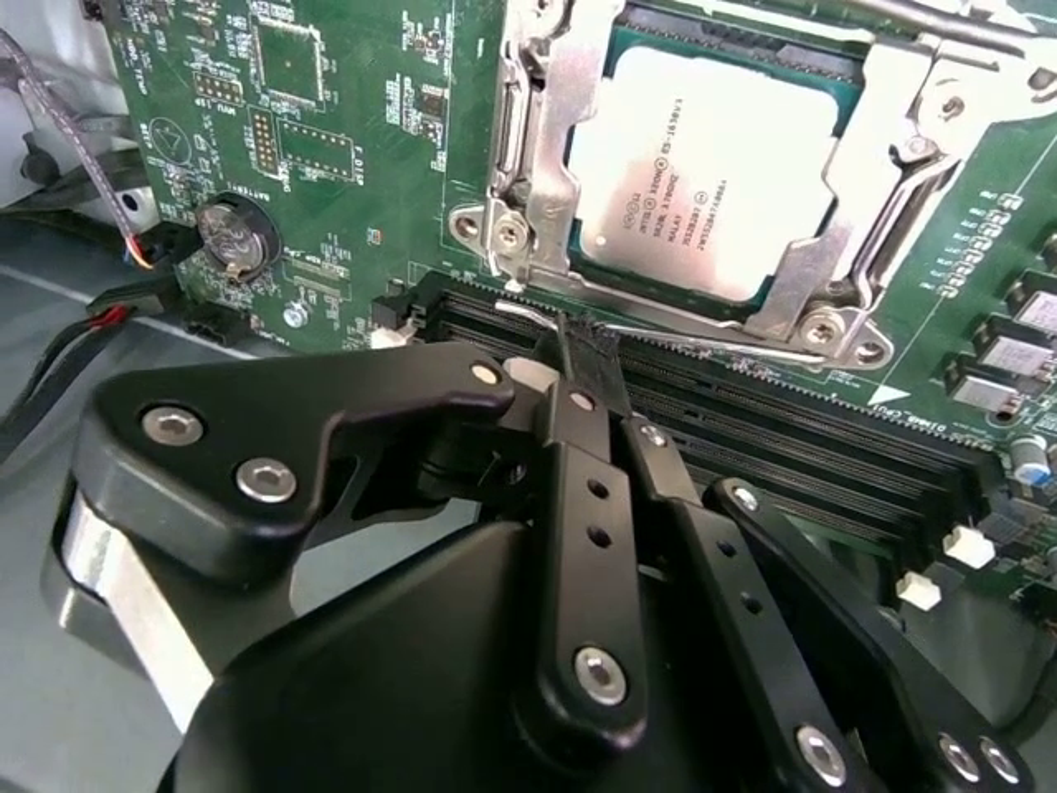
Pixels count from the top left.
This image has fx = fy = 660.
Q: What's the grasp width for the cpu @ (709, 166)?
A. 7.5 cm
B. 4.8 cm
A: B
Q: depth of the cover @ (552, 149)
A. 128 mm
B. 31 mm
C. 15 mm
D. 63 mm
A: A
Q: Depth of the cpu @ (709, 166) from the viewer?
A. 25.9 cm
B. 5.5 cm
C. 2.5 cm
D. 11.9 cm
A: D
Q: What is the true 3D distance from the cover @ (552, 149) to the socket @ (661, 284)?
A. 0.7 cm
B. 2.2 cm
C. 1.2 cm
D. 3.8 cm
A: D
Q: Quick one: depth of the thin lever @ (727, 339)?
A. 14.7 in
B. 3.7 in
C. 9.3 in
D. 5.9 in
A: D
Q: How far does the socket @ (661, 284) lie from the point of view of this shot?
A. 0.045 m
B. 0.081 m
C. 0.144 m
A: C
